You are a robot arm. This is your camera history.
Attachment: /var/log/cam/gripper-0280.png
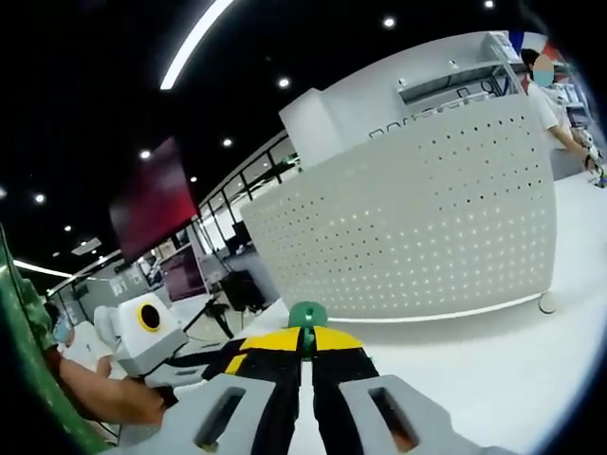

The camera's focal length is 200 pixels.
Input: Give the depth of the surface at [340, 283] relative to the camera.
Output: 0.44 m
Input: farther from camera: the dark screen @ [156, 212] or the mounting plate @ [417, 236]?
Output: the dark screen
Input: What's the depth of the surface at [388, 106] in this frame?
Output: 2.09 m
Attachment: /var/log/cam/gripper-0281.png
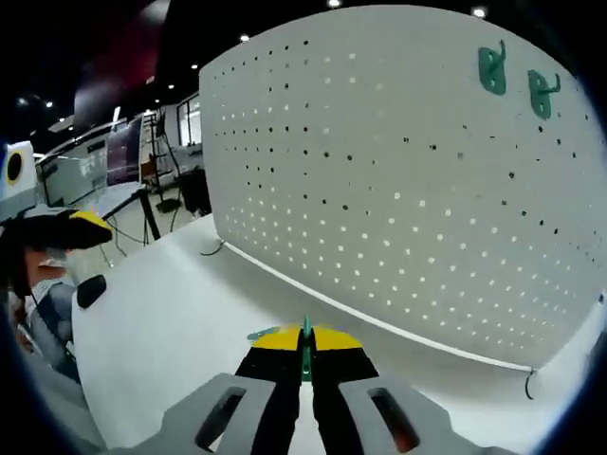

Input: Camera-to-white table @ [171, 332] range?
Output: 0.22 m
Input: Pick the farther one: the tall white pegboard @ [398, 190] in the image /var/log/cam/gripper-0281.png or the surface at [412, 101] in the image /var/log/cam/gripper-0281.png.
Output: the tall white pegboard @ [398, 190] in the image /var/log/cam/gripper-0281.png
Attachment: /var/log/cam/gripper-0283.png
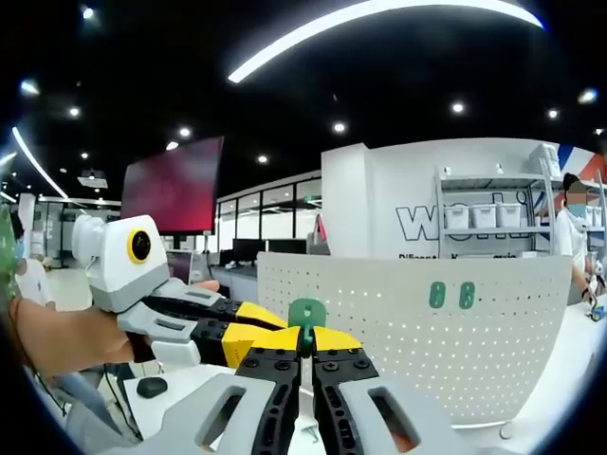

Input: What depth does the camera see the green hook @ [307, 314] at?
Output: 0.12 m
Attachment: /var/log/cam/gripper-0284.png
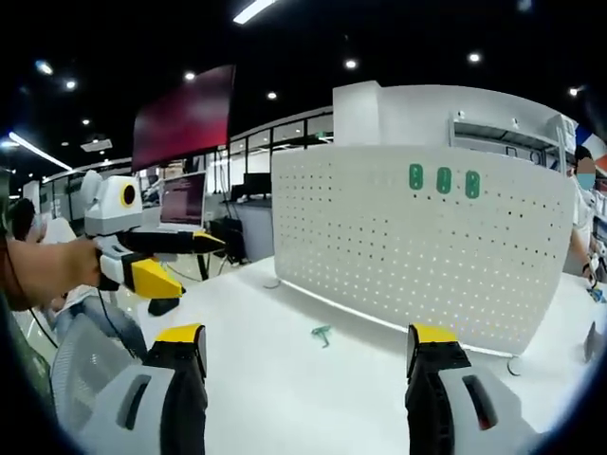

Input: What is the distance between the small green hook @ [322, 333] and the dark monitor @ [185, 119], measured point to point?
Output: 0.83 m
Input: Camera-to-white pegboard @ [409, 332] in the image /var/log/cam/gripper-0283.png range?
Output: 0.28 m
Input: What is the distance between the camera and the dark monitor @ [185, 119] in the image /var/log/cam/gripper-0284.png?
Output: 0.57 m
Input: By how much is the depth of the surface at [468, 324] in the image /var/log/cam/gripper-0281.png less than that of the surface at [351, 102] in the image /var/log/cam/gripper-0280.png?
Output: 2.17 m
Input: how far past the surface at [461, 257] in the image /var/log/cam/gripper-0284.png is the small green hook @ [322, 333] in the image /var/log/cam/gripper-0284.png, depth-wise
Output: 0.11 m
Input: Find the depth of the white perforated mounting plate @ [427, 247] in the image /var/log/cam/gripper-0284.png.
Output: 0.31 m
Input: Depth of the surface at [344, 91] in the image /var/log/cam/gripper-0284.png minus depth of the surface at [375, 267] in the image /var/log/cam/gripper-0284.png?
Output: 1.96 m
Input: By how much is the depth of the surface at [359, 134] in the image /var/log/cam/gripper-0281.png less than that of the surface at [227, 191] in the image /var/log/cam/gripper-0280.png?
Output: 5.02 m
